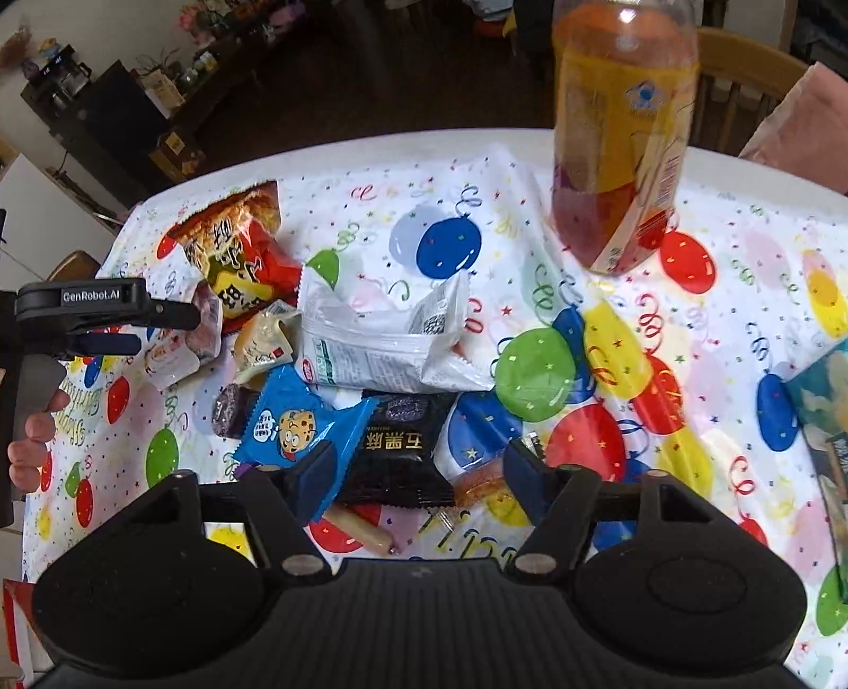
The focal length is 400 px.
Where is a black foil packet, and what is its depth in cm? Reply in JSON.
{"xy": [392, 469], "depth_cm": 17.7}
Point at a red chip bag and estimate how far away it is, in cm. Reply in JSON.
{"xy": [228, 240], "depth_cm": 23.7}
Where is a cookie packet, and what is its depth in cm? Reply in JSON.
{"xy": [292, 429], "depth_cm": 19.5}
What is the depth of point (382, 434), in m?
0.185
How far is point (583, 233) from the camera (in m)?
0.198
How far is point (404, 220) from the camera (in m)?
0.276
